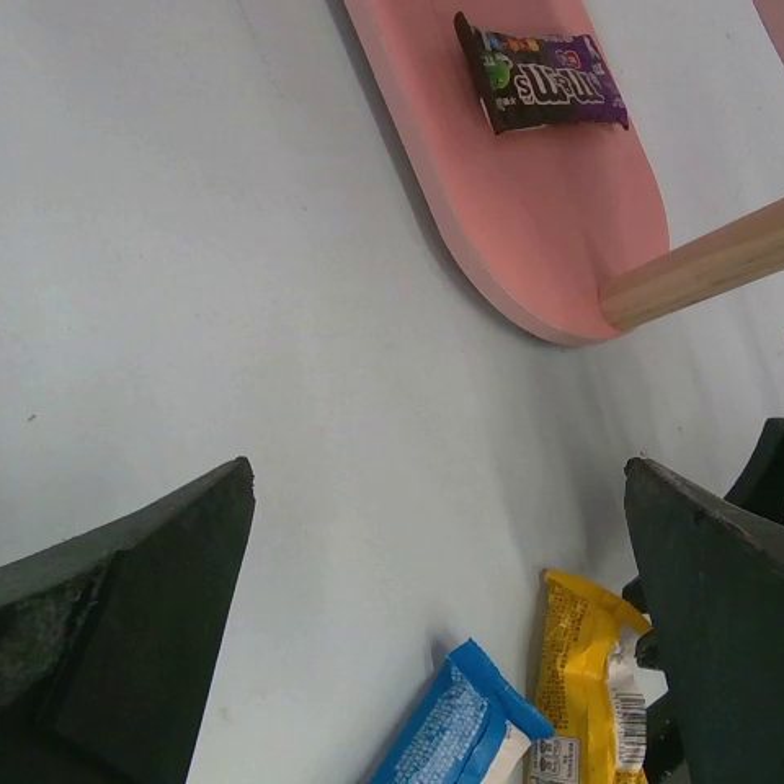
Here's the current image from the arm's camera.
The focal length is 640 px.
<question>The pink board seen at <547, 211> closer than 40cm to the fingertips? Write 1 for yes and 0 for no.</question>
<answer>1</answer>
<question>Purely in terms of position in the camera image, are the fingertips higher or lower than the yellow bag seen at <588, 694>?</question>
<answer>The fingertips are higher in the camera image.</answer>
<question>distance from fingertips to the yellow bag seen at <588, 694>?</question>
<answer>19.3cm in a straight line.</answer>
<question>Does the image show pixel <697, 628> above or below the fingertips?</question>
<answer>In the image, pixel <697, 628> is below the fingertips.</answer>
